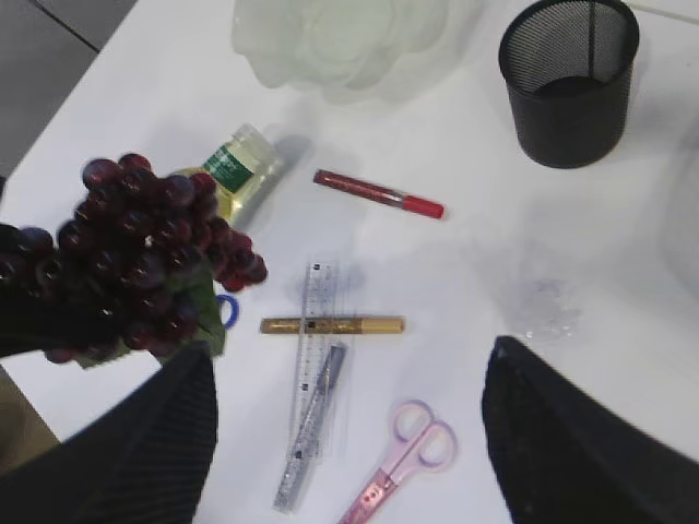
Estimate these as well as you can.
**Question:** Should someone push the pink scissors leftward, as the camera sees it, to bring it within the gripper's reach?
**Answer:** Yes.

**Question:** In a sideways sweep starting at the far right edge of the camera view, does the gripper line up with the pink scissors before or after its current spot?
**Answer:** Before.

